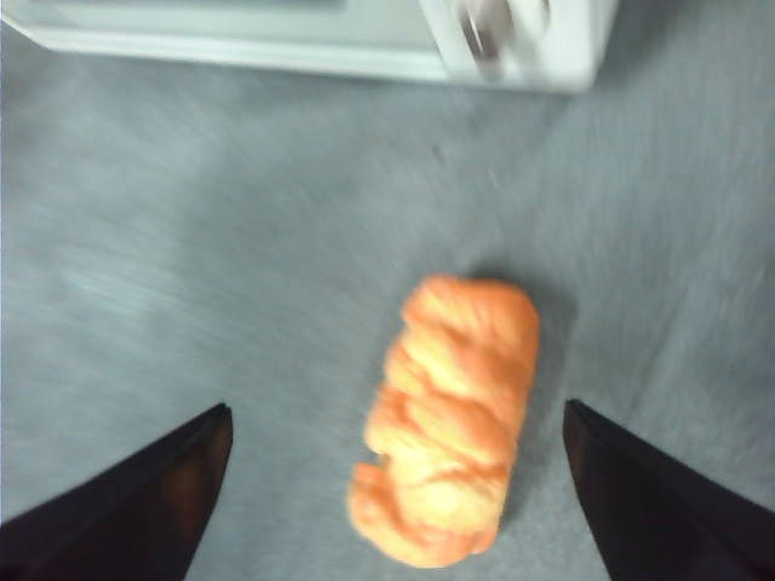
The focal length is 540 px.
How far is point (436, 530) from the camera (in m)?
0.19
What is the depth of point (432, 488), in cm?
19.3
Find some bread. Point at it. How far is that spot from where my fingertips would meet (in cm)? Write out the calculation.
Where the fingertips would meet: at (401, 419), depth ≈ 12.3 cm
Bread: at (452, 418), depth ≈ 19.8 cm
Ahead = object depth − fingertip depth = 19.8 − 12.3 = 7.5 cm
Right of the fingertips ≈ 1.9 cm
Down from the fingertips ≈ 1.7 cm
Distance = √(ahead² + right² + down²) = √(7.5² + 1.9² + 1.7²) = 7.9 cm
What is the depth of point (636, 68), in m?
0.26
